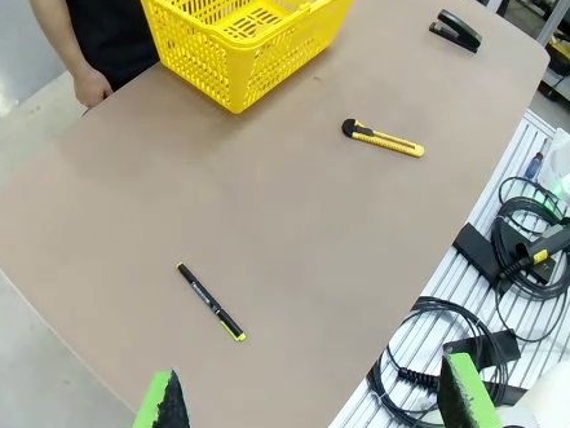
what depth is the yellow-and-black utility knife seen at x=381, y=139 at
76.9 cm.
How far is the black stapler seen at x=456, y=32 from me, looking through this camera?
93.6 cm.
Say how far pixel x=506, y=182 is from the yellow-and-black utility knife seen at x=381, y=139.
39.1 cm.
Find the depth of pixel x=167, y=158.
70.7 cm.
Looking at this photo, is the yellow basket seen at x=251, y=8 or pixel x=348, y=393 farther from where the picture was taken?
The yellow basket seen at x=251, y=8.
